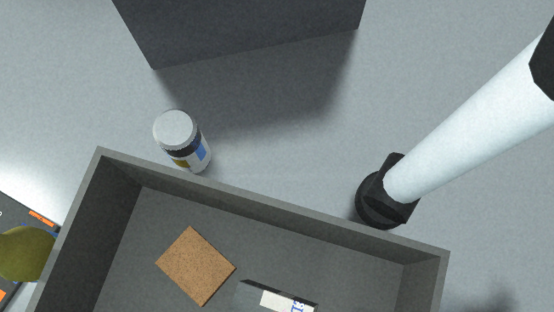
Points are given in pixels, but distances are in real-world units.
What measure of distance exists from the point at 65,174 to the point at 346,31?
0.474 meters

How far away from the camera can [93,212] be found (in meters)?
0.581

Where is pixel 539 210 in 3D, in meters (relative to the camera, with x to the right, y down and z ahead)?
(0.378, 0.078, 0.702)

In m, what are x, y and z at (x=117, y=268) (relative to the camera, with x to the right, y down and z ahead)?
(-0.215, 0.151, 0.687)

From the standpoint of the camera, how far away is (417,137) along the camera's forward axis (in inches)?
28.87

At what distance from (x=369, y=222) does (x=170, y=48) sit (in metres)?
0.374

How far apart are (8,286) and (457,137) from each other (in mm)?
608

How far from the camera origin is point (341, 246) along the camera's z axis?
68.8 centimetres

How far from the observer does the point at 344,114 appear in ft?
2.442

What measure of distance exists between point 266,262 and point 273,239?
0.032 m

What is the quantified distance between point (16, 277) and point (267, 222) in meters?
0.300

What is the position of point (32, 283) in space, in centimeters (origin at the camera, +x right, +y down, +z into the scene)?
(-32.7, 17.0, 68.6)

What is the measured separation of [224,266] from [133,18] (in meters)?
0.339

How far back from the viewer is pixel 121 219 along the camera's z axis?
0.676m

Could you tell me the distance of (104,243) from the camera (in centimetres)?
64.2

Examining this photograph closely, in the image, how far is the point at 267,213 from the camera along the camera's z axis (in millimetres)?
605

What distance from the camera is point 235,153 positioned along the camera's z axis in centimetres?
73.0

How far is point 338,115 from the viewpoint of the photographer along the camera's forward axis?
0.744 meters
